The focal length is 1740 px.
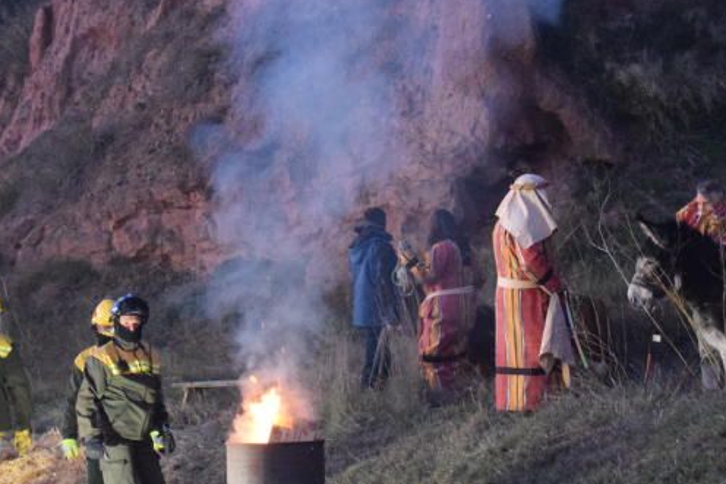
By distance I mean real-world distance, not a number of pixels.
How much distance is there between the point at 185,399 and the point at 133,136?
340 inches

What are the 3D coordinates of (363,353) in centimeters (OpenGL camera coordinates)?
(1, -93, -1461)

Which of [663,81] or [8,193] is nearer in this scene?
[663,81]

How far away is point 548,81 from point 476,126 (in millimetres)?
967

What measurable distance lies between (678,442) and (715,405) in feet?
1.95

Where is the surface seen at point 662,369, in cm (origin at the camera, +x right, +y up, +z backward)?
(217, -92, -1262)

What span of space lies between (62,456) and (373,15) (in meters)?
8.01

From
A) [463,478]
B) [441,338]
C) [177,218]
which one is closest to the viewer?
[463,478]

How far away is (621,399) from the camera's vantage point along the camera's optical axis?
36.0 ft

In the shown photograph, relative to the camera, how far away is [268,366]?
1486 centimetres

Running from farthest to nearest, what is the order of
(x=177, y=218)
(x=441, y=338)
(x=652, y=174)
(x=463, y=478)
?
(x=177, y=218) > (x=652, y=174) > (x=441, y=338) > (x=463, y=478)

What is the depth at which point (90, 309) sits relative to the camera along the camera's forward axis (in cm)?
2149

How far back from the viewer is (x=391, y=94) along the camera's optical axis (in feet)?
64.1

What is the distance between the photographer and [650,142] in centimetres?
1875

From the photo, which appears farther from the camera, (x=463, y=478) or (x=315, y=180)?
(x=315, y=180)

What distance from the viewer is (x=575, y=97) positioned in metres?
18.8

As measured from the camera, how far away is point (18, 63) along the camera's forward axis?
29150 mm

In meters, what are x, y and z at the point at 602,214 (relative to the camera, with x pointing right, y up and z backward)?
(2.30, 0.27, -16.73)

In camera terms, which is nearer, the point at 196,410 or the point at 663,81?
the point at 196,410

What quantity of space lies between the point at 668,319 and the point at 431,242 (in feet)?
6.65

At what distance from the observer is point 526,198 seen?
39.4 ft

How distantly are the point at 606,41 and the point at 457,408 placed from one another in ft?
26.2

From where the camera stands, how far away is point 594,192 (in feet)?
58.9
